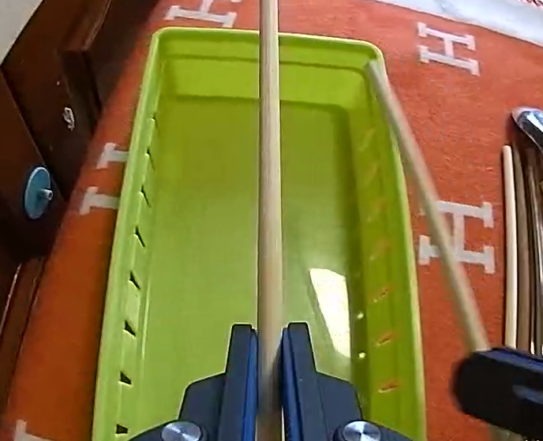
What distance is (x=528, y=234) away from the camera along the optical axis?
251 millimetres

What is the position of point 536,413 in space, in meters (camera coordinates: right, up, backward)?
(0.066, -0.048, -0.101)

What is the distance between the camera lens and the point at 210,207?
238 millimetres

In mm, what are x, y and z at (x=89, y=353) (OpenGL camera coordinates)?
(-81, -59, -200)

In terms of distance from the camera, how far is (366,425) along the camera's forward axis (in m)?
0.081

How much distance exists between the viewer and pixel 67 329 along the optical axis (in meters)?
0.204

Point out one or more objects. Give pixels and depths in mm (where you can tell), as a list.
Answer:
- pale chopstick (269, 155)
- lime green tray (199, 196): 240 mm

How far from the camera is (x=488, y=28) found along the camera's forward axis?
339mm

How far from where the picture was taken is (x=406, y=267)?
0.187 m

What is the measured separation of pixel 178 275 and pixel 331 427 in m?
0.148

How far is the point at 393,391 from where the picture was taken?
0.181 metres

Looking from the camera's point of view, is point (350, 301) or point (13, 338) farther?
point (13, 338)

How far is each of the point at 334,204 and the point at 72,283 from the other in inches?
5.33

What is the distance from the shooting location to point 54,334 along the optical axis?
0.202m

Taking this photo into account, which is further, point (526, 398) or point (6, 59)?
point (6, 59)

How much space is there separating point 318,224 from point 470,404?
132 mm

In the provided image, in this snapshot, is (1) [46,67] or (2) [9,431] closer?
(2) [9,431]

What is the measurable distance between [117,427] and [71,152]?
252 mm
